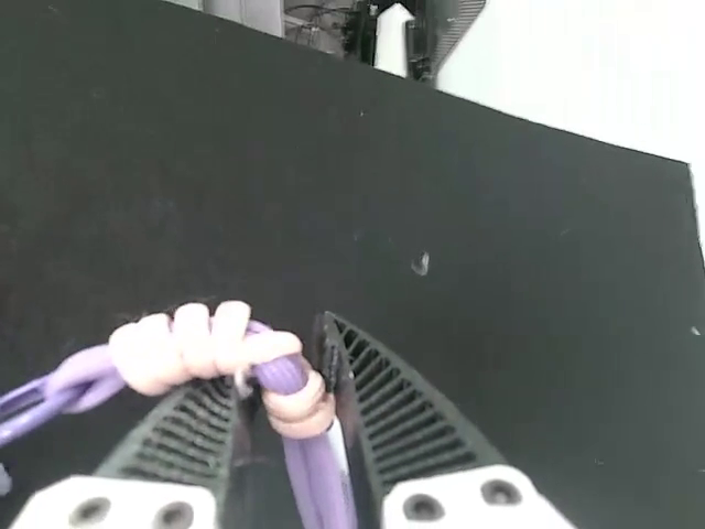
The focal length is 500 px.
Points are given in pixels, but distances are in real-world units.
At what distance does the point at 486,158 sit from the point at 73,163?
34.1 cm

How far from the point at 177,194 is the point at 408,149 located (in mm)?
200

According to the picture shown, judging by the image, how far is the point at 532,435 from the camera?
1.240 feet

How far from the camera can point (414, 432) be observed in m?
0.10

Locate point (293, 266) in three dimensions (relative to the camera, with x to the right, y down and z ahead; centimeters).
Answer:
(-5.2, 0.1, 37.1)

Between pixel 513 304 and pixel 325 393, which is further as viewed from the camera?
pixel 513 304

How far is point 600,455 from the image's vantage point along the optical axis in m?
0.39

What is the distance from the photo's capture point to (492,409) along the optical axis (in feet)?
1.24

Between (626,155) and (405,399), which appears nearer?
(405,399)

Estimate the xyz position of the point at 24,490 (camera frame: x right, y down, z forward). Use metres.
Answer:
(-0.189, 0.127, 0.276)

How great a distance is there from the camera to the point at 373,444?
0.305ft

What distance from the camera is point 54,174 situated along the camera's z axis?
1.104 feet

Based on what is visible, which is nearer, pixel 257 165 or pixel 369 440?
pixel 369 440

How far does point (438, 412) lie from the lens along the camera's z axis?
0.10 meters

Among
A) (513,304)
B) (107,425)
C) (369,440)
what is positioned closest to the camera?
(369,440)

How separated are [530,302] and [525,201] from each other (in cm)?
10.1

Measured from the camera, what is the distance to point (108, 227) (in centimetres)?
33.6

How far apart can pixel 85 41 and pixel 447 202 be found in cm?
31.4

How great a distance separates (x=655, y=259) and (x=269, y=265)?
376 mm

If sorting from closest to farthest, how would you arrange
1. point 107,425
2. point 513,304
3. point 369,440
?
point 369,440, point 107,425, point 513,304

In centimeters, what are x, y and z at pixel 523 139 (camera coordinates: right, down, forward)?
(15.9, -12.4, 49.3)

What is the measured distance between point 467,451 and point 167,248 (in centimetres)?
30.2

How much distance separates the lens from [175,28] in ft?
1.35
